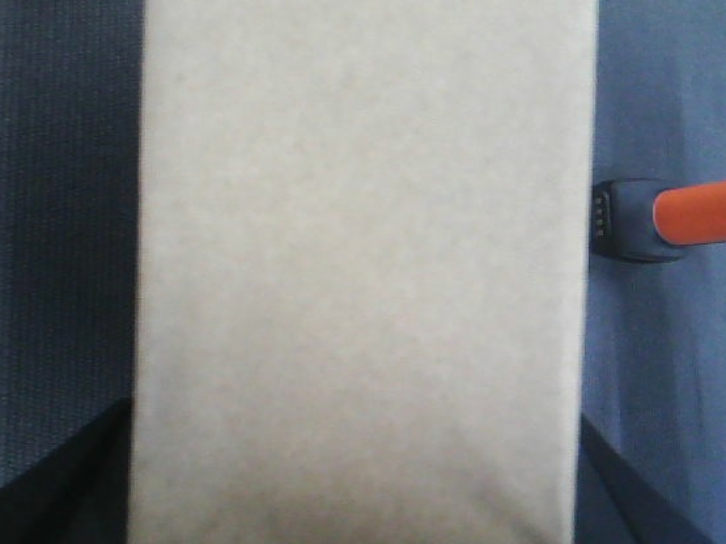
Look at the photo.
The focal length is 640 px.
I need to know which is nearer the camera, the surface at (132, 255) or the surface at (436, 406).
surface at (436, 406)
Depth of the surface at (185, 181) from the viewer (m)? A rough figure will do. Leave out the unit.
0.07
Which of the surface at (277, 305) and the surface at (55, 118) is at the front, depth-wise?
surface at (277, 305)
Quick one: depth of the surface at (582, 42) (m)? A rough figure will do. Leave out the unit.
0.07
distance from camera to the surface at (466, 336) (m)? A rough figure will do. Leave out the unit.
0.07
